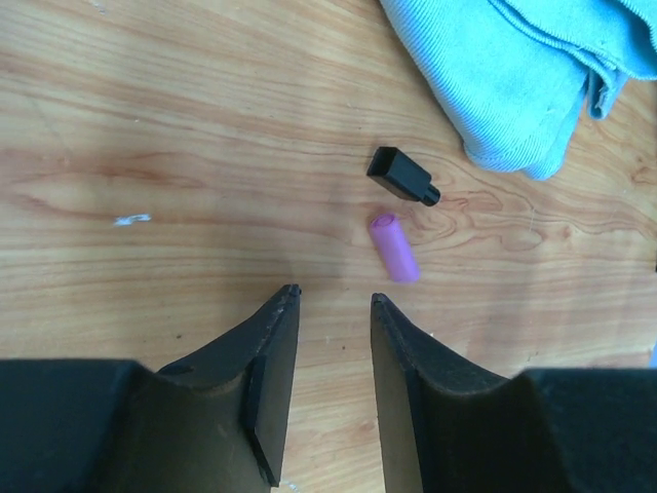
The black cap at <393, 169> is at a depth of 6.0 inches.
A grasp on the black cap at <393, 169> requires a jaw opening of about 0.6 inches.
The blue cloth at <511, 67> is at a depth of 6.2 inches.
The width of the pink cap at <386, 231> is 0.5 inches.
